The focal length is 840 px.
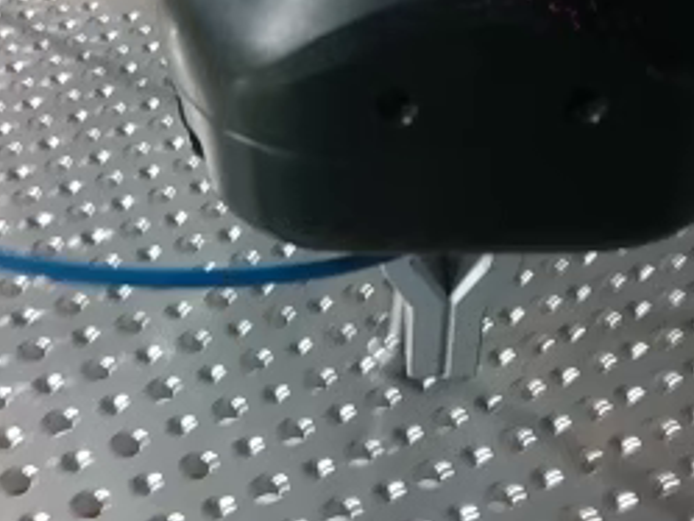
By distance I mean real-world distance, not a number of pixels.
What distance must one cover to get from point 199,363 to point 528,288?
0.370ft

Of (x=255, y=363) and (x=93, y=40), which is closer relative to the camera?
(x=255, y=363)

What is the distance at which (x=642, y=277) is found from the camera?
0.29 meters

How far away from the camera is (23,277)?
269 mm

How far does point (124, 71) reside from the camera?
368 mm

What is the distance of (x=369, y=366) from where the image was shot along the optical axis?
252 millimetres

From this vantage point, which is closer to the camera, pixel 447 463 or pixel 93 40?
pixel 447 463

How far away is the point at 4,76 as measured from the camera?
355mm

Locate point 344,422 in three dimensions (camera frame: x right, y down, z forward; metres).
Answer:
(-0.001, 0.046, 0.236)

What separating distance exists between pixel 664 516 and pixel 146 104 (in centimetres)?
24.8

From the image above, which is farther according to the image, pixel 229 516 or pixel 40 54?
pixel 40 54

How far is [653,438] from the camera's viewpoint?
0.24 m

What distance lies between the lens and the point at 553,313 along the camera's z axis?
277 mm

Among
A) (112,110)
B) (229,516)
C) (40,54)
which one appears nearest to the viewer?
(229,516)

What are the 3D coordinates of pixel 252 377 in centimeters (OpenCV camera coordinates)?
(-2.8, 3.4, 24.6)

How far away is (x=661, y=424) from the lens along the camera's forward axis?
0.807 feet

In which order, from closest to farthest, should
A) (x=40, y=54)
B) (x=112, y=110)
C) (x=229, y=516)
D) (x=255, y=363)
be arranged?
1. (x=229, y=516)
2. (x=255, y=363)
3. (x=112, y=110)
4. (x=40, y=54)

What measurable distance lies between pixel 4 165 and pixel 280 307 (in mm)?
120

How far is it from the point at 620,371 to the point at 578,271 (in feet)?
0.15

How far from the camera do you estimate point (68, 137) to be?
1.070 feet

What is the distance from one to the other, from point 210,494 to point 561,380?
0.11 metres

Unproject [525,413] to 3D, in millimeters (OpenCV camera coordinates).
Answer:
(52, 45, 244)

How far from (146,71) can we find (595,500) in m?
0.25
